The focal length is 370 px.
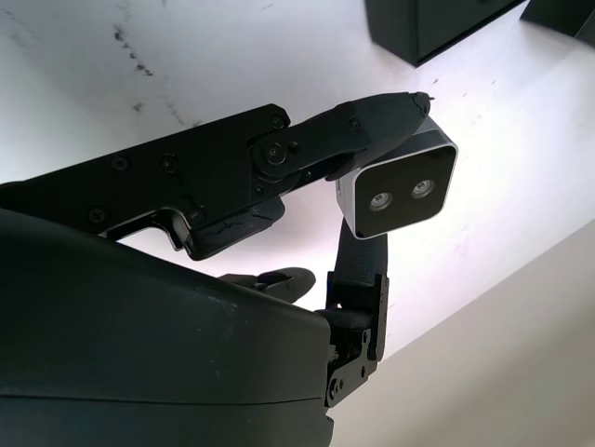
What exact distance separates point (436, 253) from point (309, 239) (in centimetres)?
20.4

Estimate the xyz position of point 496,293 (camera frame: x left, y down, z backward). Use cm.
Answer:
(-34.7, 12.5, -65.8)

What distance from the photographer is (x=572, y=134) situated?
1.227ft

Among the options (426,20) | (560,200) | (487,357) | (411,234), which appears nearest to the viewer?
(426,20)

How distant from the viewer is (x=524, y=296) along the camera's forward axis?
0.706m

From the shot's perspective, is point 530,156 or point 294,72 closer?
point 294,72

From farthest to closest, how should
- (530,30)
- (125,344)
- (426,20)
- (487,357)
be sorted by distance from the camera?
(487,357) → (530,30) → (426,20) → (125,344)

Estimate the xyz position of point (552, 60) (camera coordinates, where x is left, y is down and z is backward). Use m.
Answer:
(-0.190, -0.125, -0.277)

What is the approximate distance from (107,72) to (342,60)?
0.114 meters

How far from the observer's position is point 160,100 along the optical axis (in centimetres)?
16.8

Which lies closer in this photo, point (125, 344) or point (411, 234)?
point (125, 344)

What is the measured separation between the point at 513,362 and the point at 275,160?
35.29 inches

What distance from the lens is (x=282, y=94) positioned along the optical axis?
0.633 feet

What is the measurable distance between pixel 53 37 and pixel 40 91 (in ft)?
0.074

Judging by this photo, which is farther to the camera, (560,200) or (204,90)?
(560,200)

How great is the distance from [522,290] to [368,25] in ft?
2.205

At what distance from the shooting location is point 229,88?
0.588ft

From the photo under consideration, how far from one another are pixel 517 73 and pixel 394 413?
64.7 centimetres

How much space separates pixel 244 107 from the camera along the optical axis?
189 millimetres

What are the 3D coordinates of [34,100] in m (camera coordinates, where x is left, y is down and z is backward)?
(0.109, -0.050, -0.146)

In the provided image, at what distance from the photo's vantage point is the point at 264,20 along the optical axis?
0.539ft

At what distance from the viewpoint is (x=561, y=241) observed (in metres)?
0.629

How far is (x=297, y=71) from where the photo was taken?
18.8 cm
